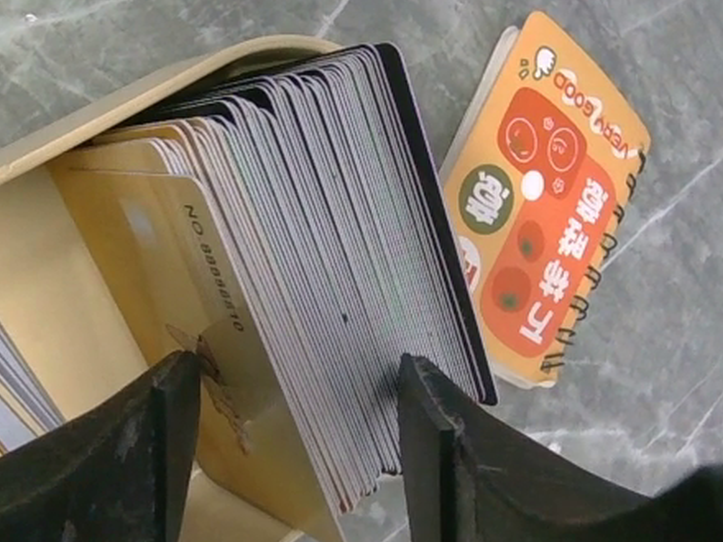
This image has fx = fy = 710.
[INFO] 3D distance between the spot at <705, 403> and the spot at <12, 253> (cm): 32.3
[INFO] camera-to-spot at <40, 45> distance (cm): 15.4
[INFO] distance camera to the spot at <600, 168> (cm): 25.7
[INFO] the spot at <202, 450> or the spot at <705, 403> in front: spot at <202, 450>
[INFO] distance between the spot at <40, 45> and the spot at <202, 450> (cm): 10.2
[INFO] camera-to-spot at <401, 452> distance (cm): 14.3
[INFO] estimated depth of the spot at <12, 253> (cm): 15.3
